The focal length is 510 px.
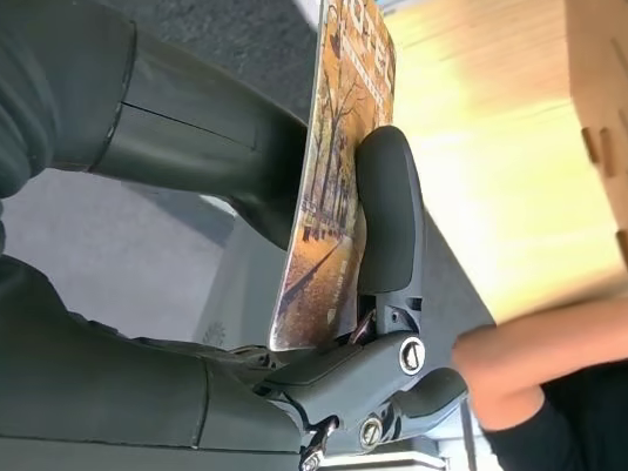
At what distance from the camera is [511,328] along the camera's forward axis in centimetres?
56.1

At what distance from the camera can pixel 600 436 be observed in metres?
0.707

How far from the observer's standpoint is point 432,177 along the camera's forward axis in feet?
1.145

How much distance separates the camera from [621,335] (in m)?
0.479

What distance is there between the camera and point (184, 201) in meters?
1.784

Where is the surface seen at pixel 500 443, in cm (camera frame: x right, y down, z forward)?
(25.9, 28.8, 66.9)

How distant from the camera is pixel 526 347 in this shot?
0.545m

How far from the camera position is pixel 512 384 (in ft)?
1.907

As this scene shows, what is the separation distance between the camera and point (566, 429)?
27.41 inches

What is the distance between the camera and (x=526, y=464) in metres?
0.670
